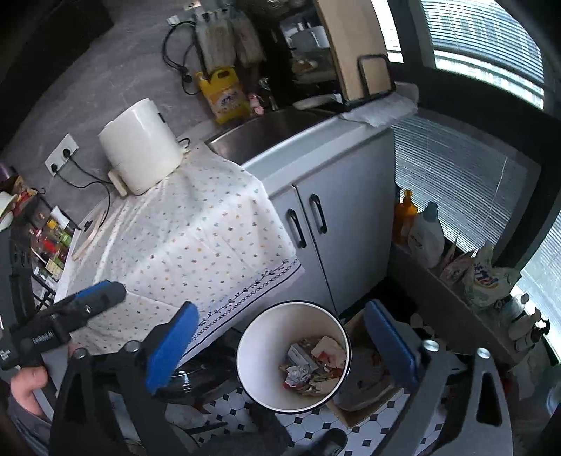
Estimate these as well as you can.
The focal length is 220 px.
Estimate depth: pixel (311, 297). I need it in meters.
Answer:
0.714 m
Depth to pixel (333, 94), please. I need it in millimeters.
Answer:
454 mm
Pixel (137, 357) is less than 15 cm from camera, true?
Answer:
yes
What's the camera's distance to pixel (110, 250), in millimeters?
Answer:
429 mm
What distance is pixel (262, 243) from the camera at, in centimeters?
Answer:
42.5 cm
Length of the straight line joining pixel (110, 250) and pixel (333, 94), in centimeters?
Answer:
70.0 cm
